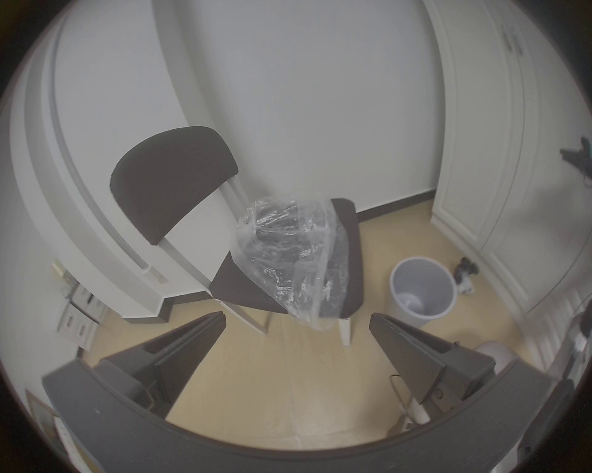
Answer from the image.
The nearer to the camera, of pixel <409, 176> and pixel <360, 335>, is pixel <360, 335>.
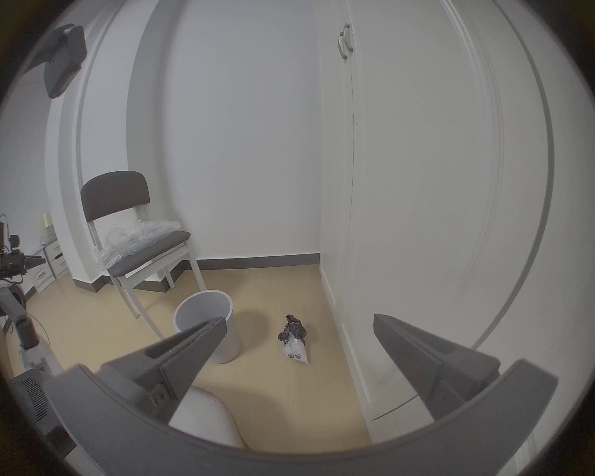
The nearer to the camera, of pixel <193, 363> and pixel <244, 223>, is pixel <193, 363>.
